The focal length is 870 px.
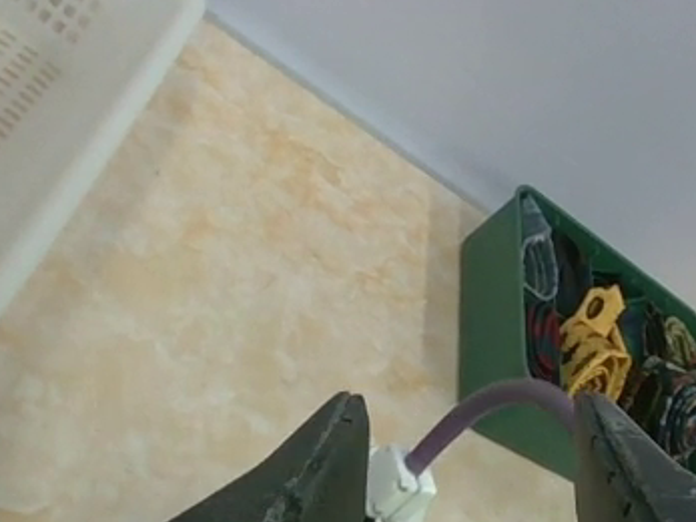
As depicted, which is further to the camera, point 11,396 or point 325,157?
point 325,157

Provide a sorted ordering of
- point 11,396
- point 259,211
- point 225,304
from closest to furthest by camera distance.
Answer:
point 11,396 < point 225,304 < point 259,211

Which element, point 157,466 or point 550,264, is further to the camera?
point 550,264

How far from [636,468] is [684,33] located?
734 millimetres

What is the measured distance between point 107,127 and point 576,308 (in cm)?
45.3

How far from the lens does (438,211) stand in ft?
2.74

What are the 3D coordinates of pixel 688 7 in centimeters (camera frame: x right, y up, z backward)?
(29.6, 22.1, -72.9)

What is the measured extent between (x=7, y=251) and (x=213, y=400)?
19.1 cm

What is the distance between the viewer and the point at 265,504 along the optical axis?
0.313 ft

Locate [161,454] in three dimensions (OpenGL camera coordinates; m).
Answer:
(-0.107, -0.113, -0.520)

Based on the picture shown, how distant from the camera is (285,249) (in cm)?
67.4

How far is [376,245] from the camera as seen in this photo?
0.75m

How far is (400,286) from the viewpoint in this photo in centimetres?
73.6

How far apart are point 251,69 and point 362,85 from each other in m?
0.12

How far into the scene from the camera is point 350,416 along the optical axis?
0.433 feet

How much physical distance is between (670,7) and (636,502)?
72.8cm

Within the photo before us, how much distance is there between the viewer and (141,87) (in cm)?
50.6

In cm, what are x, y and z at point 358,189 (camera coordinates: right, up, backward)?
(1.1, 6.2, -76.9)

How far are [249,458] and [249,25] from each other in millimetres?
402

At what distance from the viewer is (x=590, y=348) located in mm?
706

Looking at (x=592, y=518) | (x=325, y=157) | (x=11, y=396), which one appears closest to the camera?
(x=592, y=518)

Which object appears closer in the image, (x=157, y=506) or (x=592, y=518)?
(x=592, y=518)

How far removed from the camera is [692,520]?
0.09m
